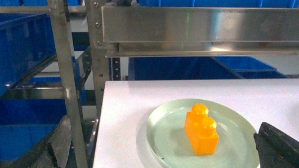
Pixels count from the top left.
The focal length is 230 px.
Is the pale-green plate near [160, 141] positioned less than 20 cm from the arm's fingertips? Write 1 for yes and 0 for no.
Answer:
0
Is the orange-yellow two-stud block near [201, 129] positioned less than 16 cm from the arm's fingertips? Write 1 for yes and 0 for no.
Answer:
0
